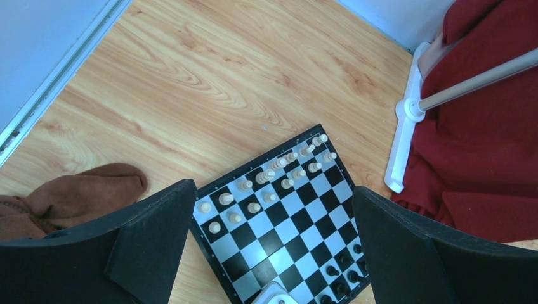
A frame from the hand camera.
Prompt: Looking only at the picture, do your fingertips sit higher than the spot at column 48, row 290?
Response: Yes.

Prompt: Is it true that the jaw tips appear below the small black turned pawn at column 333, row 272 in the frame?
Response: No.

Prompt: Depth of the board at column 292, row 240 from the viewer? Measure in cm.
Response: Its depth is about 43.5cm.

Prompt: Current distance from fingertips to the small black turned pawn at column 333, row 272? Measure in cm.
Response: About 34.6cm straight-line.

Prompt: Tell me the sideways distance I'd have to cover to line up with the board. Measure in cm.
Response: Should be 2.8cm to the right.

